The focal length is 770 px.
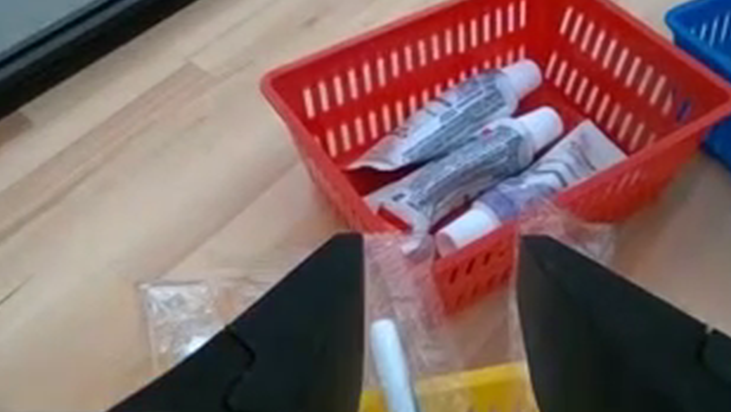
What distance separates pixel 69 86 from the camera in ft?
1.227

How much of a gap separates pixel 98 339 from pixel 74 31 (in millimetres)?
172

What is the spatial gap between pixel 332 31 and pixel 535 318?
32.2 cm

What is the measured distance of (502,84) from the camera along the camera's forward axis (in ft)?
1.104

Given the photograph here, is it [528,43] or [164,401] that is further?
[528,43]

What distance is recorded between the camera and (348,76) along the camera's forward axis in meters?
0.313

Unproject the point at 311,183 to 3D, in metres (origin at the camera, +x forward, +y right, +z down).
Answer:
(0.330, -0.023, -0.010)

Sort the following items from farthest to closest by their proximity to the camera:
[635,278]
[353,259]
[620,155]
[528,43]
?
[528,43] > [620,155] > [635,278] > [353,259]

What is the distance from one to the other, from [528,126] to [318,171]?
3.78 inches

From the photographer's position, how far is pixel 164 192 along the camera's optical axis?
0.329 meters

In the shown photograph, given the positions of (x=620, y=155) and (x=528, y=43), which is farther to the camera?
(x=528, y=43)

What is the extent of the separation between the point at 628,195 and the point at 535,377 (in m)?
0.210

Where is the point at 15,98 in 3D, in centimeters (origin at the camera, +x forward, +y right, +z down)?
(36.2, -16.6, -5.1)

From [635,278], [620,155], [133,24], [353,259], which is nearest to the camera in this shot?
[353,259]

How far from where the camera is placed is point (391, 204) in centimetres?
29.7

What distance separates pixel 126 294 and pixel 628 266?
0.193m

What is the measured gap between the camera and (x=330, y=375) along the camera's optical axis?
79 mm

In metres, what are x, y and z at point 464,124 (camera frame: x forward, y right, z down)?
(0.321, 0.042, -0.035)

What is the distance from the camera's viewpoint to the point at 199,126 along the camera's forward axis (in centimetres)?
35.4

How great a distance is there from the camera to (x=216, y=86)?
1.222ft

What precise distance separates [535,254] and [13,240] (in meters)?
0.271

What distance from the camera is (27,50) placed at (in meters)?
0.368
